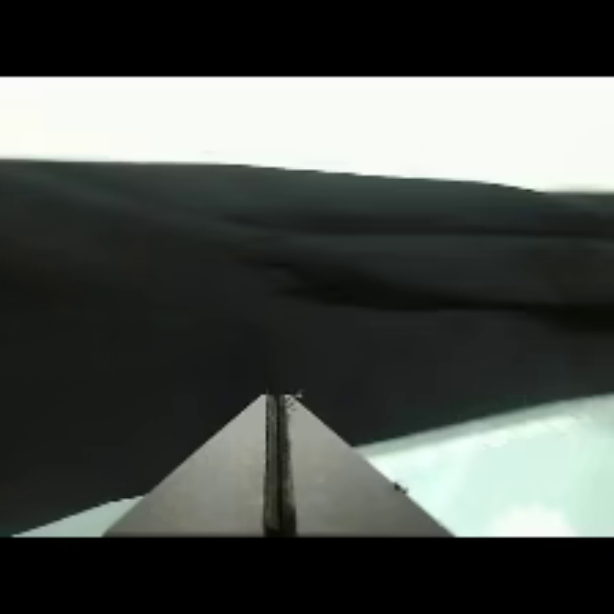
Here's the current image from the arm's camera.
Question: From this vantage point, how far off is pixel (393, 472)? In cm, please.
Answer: 40cm.

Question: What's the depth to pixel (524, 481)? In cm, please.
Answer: Depth: 46cm.

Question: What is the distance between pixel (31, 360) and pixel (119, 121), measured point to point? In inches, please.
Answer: Somewhere around 5in.

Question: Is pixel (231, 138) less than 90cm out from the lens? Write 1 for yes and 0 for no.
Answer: 1

